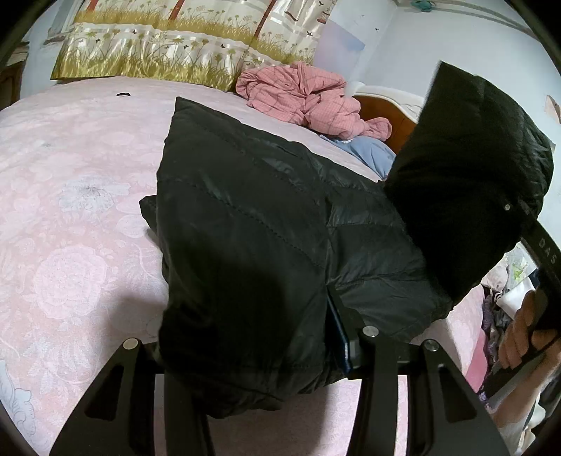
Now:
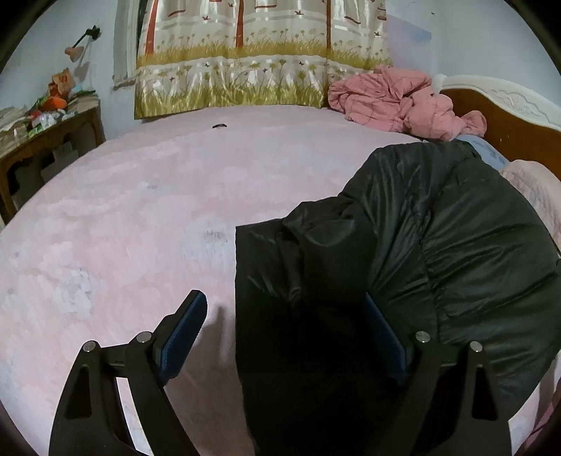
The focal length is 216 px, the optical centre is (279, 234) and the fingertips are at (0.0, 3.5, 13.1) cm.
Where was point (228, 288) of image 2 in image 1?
[92, 236]
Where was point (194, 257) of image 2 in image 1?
[68, 209]
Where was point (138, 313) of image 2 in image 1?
[15, 264]
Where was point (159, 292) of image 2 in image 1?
[34, 242]
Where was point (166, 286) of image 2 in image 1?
[41, 236]
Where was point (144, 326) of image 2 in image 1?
[19, 277]
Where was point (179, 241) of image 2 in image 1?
[58, 195]
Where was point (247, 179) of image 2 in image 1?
[132, 144]
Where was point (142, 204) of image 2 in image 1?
[34, 160]
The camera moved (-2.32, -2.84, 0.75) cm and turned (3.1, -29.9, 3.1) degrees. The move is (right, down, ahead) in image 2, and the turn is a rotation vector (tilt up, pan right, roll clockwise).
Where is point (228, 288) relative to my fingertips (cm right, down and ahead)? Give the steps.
In image 1: (92, 236)
Lens distortion: large, but it mostly cancels out here
Without the rotation = (92, 236) rotated by (-3.1, 29.9, -3.1) degrees = (237, 251)
Parallax in y = 251 - 288 = -37 px
Pixels from centre = 251 - 234 = 17 px
Depth = (focal length * move down - pixels from centre * move ahead) / parallax = (216 * (-2.84) - 17 * 0.75) / (-37) = (-613.44 - 12.75) / (-37) = -626.19 / (-37) = 16.9 cm
Right of the camera: about -4.1 cm
Down from the camera: about 4.4 cm
Offset = (right, down, depth) - fingertips = (-4.1, 4.4, 16.9) - (0.0, 3.5, 13.1) = (-4.1, 0.9, 3.8) cm
If I closed now, would that point be between the fingertips? no
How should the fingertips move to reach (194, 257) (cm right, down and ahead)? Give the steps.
In image 1: (68, 209)
Lens distortion: too large to triangulate
Estimated depth: about 20.0 cm
Right of the camera: about -8.3 cm
Down from the camera: about 2.3 cm
Offset = (right, down, depth) - fingertips = (-8.3, 2.3, 20.0) - (0.0, 3.5, 13.1) = (-8.3, -1.2, 6.9) cm
If I closed now, would that point be between the fingertips? no
